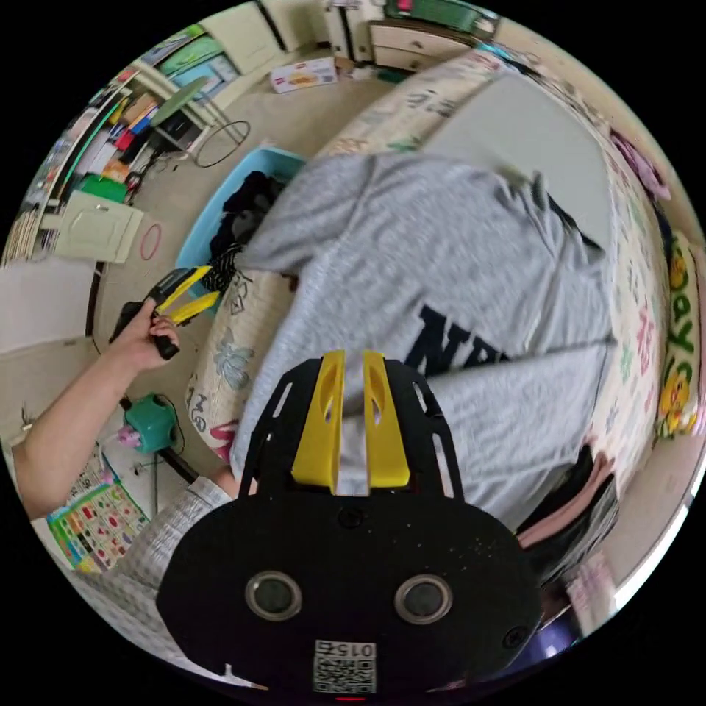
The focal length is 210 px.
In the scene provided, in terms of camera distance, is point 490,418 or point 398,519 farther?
point 490,418

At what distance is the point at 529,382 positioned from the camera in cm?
22.7

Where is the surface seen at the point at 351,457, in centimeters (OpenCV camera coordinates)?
(-0.5, 13.2, 26.0)

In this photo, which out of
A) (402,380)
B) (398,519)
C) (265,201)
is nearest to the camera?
(398,519)

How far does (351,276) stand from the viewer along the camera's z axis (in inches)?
8.97

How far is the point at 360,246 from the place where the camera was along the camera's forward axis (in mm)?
221

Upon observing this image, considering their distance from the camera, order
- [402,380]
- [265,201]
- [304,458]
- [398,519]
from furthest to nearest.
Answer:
[265,201] → [402,380] → [304,458] → [398,519]

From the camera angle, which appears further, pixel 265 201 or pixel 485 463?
pixel 265 201

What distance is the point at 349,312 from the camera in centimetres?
23.4

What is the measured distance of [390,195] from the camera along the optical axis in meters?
0.209

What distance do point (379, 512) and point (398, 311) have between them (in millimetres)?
212

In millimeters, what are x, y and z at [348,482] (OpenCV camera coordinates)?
(-9, 178, 267)

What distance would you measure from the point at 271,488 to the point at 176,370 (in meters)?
1.186

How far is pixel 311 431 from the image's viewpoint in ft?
0.239

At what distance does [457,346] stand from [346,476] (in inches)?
9.01

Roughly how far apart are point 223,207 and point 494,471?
0.923 m

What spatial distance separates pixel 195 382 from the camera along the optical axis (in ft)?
0.963

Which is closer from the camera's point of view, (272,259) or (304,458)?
(304,458)

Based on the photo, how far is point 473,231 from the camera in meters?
0.207

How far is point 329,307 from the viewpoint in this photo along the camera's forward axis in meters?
0.235

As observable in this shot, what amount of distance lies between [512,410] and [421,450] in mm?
263

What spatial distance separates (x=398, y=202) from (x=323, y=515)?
11.52 inches

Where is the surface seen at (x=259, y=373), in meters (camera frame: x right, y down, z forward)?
(-0.121, 0.018, 0.245)
